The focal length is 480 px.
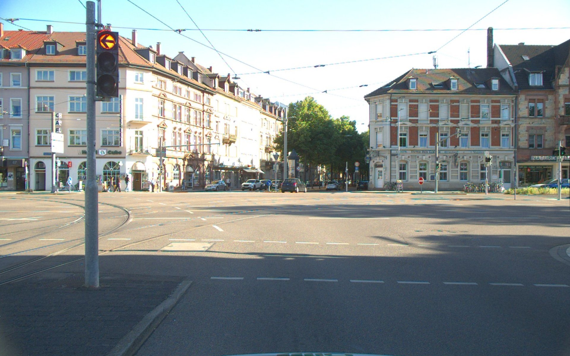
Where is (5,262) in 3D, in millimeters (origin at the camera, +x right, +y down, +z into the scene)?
(-4621, 1364, 7800)

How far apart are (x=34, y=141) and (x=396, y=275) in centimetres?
5922

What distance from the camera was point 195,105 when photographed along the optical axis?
70973 mm

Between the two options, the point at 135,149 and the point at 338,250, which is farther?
the point at 135,149

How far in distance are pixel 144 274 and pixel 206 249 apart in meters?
2.27

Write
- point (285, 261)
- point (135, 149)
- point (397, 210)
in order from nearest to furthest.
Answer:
point (285, 261), point (397, 210), point (135, 149)

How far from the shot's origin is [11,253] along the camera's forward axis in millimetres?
8776

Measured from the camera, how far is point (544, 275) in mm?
7710

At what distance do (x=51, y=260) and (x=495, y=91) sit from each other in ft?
193

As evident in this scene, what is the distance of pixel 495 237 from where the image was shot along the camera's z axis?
1217 cm

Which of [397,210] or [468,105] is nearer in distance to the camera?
[397,210]

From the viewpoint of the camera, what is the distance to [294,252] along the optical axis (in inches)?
368

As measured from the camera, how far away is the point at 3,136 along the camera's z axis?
56907 mm

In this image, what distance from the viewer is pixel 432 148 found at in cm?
5771

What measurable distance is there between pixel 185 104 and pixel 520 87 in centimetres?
4391

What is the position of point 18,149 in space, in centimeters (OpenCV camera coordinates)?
(-3228, -292, 5714)

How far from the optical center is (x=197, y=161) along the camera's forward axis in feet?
234

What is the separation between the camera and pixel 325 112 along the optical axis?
229 feet

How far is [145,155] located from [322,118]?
2574 cm

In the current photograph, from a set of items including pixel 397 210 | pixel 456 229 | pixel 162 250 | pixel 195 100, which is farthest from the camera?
pixel 195 100

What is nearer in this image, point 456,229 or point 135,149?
point 456,229

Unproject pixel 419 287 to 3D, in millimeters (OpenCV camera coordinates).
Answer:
(1831, 1512, 6771)

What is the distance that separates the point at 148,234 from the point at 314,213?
8381mm
